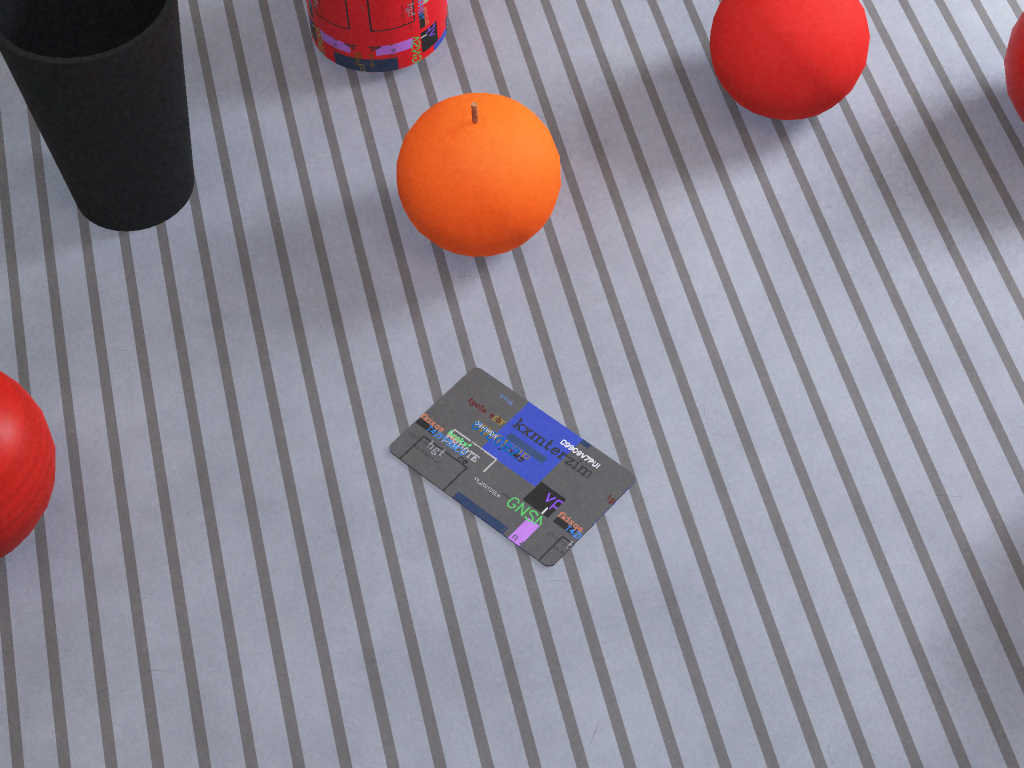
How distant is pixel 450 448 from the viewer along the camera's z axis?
756mm

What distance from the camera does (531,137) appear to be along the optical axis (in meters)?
0.78

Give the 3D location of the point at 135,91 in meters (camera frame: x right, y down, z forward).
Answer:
(-0.150, -0.117, 0.757)

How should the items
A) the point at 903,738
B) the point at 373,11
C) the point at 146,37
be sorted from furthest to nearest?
the point at 373,11 → the point at 146,37 → the point at 903,738

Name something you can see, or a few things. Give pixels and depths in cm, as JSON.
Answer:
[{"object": "card", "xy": [513, 466], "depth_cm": 75.0}]

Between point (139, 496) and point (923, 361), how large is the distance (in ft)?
1.05

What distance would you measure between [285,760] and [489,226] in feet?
0.76

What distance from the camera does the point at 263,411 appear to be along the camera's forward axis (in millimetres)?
771

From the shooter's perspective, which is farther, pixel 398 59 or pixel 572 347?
pixel 398 59

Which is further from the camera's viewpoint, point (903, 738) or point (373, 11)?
point (373, 11)

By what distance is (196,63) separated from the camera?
889 millimetres

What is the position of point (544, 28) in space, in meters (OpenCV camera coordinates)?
(0.015, -0.168, 0.896)

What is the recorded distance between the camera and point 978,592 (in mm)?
712

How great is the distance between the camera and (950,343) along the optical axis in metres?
0.78

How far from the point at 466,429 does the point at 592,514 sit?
0.06 meters

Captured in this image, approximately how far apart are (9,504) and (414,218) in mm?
207

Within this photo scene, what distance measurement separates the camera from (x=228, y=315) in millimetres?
800

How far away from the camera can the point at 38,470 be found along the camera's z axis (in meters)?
0.70
